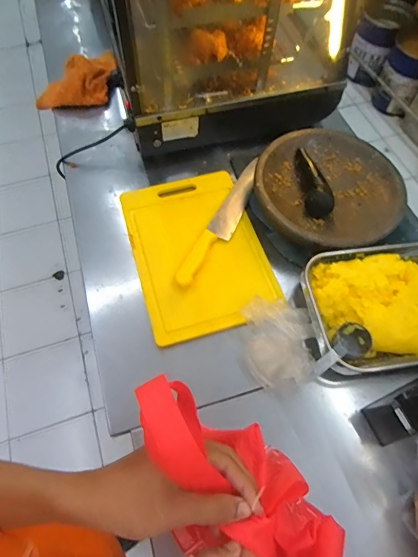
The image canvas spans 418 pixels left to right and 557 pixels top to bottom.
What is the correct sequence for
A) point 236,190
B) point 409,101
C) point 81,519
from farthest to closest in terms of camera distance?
point 409,101 > point 236,190 > point 81,519

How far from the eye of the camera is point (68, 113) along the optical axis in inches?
37.20

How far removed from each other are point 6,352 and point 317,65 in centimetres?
153.2

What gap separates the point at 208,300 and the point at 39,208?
1628 mm

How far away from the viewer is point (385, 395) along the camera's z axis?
2.095 feet

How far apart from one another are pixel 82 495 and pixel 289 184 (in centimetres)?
66.2

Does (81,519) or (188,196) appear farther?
(188,196)

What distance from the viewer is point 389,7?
2042mm

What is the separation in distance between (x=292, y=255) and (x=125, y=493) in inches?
21.24

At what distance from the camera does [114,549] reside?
18.80 inches

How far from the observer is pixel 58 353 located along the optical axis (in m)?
1.58

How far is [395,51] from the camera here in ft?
6.58

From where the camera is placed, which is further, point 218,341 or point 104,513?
point 218,341

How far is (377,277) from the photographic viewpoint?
659 mm

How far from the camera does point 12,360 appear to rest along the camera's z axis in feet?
5.16

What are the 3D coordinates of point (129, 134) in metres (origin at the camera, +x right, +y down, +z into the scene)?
(-0.185, -0.336, 0.850)

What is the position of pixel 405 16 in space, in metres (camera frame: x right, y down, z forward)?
(1.120, -1.494, 2.078)

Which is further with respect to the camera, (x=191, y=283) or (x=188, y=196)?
(x=188, y=196)

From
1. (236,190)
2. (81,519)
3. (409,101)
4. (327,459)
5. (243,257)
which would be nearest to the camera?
(81,519)

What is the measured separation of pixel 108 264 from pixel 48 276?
11.41 inches

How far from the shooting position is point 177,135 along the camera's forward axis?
815 mm

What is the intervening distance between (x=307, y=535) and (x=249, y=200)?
60.1 centimetres

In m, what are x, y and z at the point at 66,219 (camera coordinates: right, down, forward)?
(-0.719, -0.301, 1.859)
